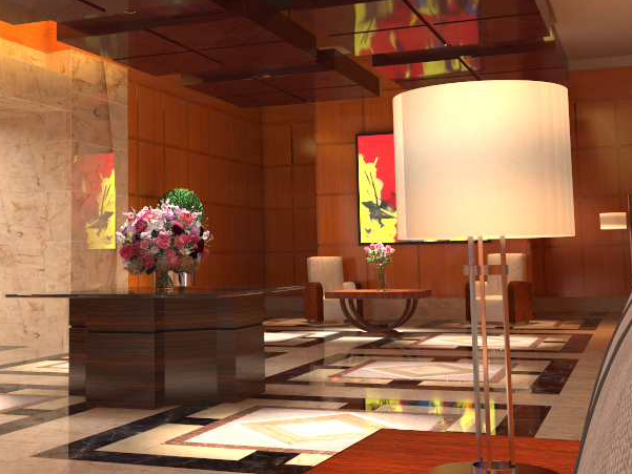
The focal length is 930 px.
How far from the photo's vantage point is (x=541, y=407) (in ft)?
19.8

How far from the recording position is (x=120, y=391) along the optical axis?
241 inches

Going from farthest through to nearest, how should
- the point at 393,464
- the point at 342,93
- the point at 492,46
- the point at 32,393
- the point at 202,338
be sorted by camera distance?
the point at 342,93 → the point at 492,46 → the point at 32,393 → the point at 202,338 → the point at 393,464

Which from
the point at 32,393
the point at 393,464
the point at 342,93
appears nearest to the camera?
the point at 393,464

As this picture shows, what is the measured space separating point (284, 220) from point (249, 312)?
425 inches

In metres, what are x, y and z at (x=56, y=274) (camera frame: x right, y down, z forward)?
(-3.05, 0.45, 10.86)

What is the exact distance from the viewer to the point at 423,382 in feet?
23.9

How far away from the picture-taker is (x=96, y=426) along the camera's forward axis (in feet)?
18.0

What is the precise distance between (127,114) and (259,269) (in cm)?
571

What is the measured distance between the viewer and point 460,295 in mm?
14096

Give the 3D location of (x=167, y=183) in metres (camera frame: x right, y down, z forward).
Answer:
(-2.22, -0.80, 13.82)

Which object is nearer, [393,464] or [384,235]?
[393,464]

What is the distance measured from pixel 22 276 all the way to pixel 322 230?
5244 millimetres

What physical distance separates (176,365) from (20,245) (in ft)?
18.1

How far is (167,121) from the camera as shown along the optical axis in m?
13.8

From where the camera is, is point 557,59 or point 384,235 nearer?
point 557,59

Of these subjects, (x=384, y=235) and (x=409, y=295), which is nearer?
(x=409, y=295)

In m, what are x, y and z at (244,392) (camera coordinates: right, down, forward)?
(-0.49, 1.05, 6.43)

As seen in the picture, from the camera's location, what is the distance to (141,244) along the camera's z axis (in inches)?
257

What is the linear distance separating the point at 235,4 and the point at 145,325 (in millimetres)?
4000

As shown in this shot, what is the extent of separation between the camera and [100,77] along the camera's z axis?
11.5 m

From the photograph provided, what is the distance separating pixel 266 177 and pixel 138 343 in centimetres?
1151

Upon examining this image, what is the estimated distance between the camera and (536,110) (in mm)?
1694
